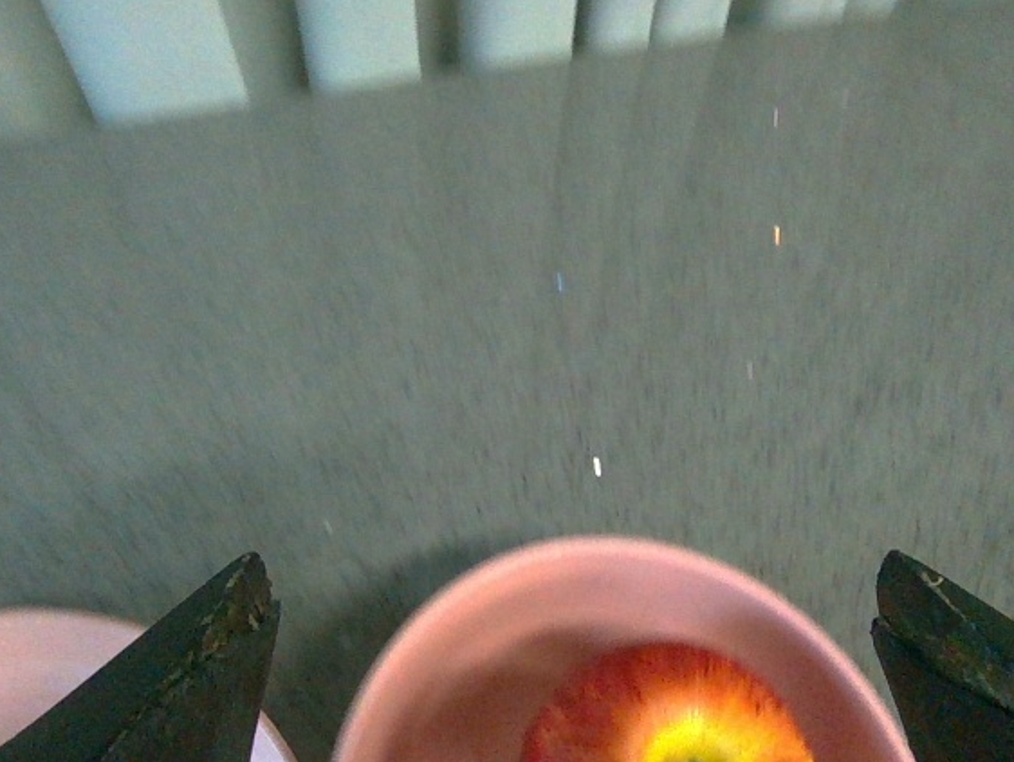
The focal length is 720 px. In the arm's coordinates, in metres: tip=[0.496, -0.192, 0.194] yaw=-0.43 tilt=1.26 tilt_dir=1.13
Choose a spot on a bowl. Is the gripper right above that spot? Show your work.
Bowl: pixel (426, 757)
Spot straight below the gripper: (508, 758)
Error right in the picture ≈ -0.019 m
Error up in the picture ≈ 0.008 m
Picture right, in the arm's axes = (cos(yaw), sin(yaw)) = (cos(-0.43), sin(-0.43)) = (0.909, -0.417)
Picture up, in the arm's axes = (-sin(yaw), cos(yaw)) = (0.417, 0.909)
Move = error right × picture right + error up × picture up = -0.019 × (0.909, -0.417) + 0.008 × (0.417, 0.909) = (-0.014, 0.015) m
Goal = tip + move = (0.496, -0.192) + (-0.014, 0.015) = (0.482, -0.177) m
Distance to move = √((-0.014)² + 0.015²) = 0.021 m
Lined up (within 0.02 m)? 0.021 ≥ 0.02, so no
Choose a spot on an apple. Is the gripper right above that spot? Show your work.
Apple: pixel (663, 739)
Spot straight below the gripper: (508, 758)
Error right in the picture ≈ 0.033 m
Error up in the picture ≈ -0.002 m
Picture right, in the arm's axes = (cos(yaw), sin(yaw)) = (cos(-0.43), sin(-0.43)) = (0.909, -0.417)
Picture up, in the arm's axes = (-sin(yaw), cos(yaw)) = (0.417, 0.909)
Move = error right × picture right + error up × picture up = 0.033 × (0.909, -0.417) + (-0.002) × (0.417, 0.909) = (0.029, -0.016) m
Goal = tip + move = (0.496, -0.192) + (0.029, -0.016) = (0.525, -0.208) m
Distance to move = √(0.029² + (-0.016)²) = 0.033 m
Lined up (within 0.02 m)? 0.033 ≥ 0.02, so no
